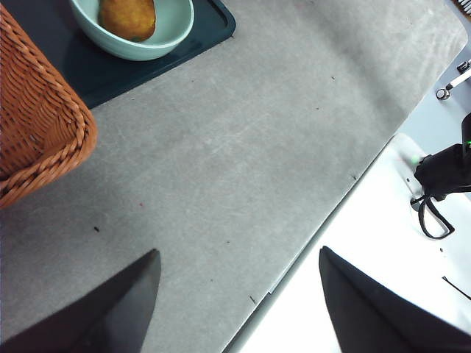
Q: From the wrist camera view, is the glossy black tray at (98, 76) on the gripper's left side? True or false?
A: True
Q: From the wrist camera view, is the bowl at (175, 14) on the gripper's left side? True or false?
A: True
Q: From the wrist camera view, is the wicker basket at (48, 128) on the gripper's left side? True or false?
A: True
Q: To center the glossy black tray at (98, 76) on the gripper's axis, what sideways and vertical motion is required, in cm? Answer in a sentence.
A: In the gripper's frame, pointing the fingers straight at the glossy black tray at (98, 76) calls for a shift of 14.4 cm left and 4.7 cm up.
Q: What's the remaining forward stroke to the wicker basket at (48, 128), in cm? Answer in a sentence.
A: Moving straight along its axis, the tool tip reaches the level of the wicker basket at (48, 128) after 16.5 cm.
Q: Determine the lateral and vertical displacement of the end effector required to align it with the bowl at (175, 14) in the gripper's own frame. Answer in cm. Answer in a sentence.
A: The alignment correction needed for the bowl at (175, 14) in the gripper's frame is 7.3 cm left and 10.9 cm up.
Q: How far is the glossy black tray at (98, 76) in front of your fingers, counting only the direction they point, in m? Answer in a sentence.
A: To be level with the glossy black tray at (98, 76), the gripper must still advance 0.248 m.
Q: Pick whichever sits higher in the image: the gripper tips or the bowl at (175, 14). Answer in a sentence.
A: In the image, the bowl at (175, 14) appears higher than the gripper tips.
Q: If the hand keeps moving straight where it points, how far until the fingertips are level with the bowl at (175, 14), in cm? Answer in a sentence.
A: The bowl at (175, 14) lies ahead of the gripper tips, along the gripper axis, by 30.0 cm.
